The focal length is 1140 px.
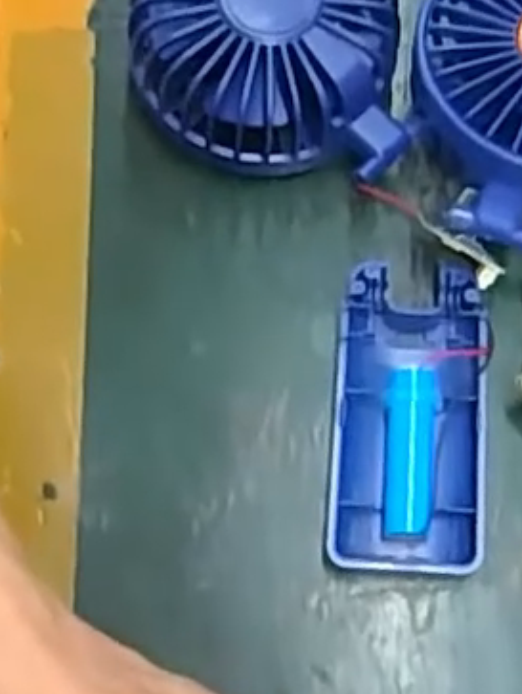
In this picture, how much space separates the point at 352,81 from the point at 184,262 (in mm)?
80

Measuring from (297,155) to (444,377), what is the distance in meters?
0.09

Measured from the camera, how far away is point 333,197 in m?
0.38

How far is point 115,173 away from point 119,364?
6.6 centimetres

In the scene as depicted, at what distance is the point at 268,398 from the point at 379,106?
0.326 ft

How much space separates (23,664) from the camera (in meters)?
0.24

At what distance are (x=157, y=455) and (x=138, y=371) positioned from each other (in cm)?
2.8

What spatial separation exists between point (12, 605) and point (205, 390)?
0.12 meters

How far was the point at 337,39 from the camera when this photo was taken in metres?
0.35

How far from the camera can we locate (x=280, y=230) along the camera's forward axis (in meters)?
0.38

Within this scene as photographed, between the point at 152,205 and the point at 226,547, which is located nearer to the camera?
the point at 226,547

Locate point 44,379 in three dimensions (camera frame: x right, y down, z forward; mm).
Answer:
(-65, 10, 354)

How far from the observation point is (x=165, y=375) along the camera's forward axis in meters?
0.36

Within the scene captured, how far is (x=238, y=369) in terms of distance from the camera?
35.7cm

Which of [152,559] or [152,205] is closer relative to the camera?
[152,559]

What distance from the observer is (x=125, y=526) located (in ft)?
1.13

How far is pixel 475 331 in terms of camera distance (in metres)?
0.35

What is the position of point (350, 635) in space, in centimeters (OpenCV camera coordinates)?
(2.6, 8.3, 33.2)

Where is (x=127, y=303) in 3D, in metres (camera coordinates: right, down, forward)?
(-0.042, -0.014, 0.368)

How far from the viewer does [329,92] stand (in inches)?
13.91
